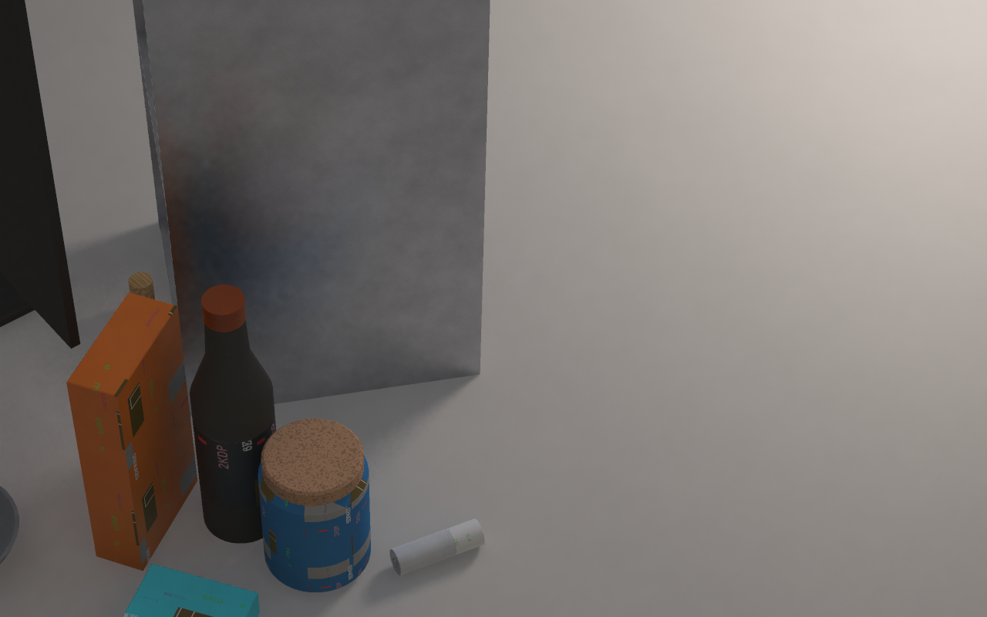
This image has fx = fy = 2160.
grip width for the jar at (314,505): 0.08 meters
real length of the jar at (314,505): 0.13 meters
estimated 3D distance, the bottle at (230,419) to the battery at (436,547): 0.19 meters
